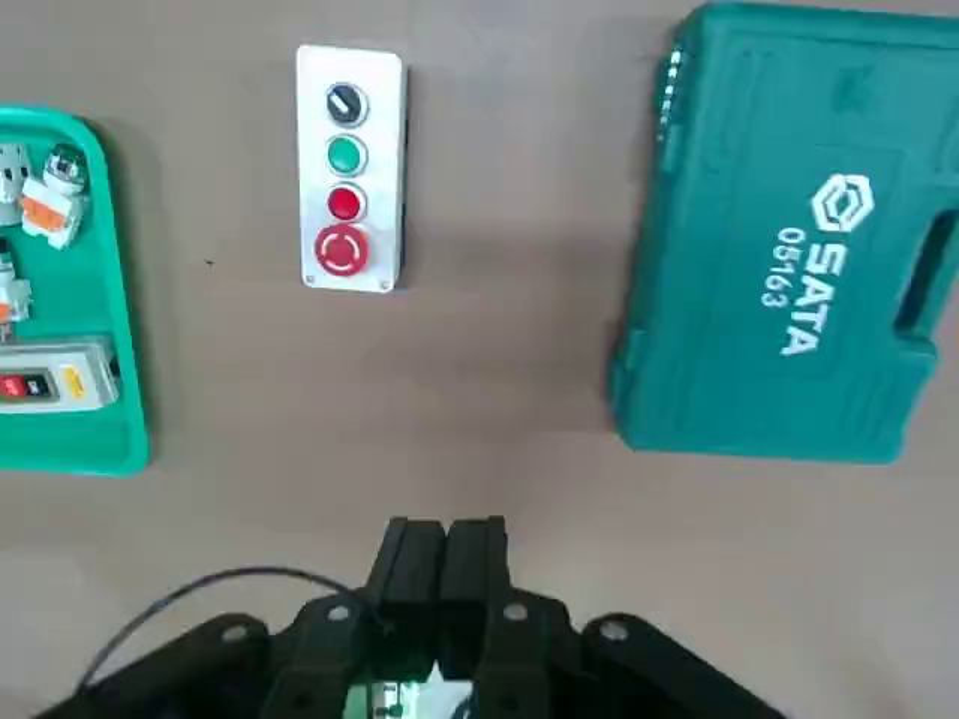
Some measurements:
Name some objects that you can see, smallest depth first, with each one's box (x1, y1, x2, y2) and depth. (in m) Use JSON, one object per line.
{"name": "white power strip", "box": [297, 45, 406, 292], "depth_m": 0.391}
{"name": "green plastic toolbox", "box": [608, 4, 959, 461], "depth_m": 0.438}
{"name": "green plastic toolbox", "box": [0, 106, 148, 475], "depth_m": 0.508}
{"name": "green plastic tray", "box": [0, 106, 150, 475], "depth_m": 0.520}

